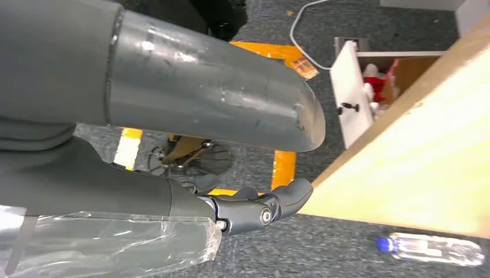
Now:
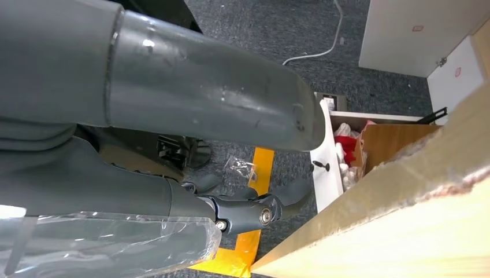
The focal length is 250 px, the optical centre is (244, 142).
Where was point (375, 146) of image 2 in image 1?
[407, 80]
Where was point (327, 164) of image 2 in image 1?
[356, 105]
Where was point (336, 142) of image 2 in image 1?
[364, 82]
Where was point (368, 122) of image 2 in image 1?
[396, 60]
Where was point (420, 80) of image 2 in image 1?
[447, 14]
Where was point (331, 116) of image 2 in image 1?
[358, 57]
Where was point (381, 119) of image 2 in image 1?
[409, 56]
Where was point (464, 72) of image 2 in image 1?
out of view
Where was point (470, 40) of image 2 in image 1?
out of view
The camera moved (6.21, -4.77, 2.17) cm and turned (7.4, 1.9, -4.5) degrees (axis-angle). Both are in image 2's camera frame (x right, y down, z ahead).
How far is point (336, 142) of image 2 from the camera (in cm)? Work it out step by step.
Match in image 1: (364, 82)
Lens distortion: small
With the camera's turn undone = (364, 82) rotated by (-7.4, -1.9, 4.5) degrees = (355, 125)
Shift in x = 355 − 336 = 19 px
Pixels from centre = 355 − 244 = 111 px
Depth = (focal length × move right − pixels from centre × move ahead) ÷ shift = (250 × 6.21 − 111 × 2.17) ÷ 19 = (1552.5 − 240.87) ÷ 19 = 1311.63 ÷ 19 = 69.0 cm
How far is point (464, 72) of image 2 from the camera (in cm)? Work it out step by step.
Match in image 1: out of view, so can't triangulate
Depth ≈ 77.8 cm
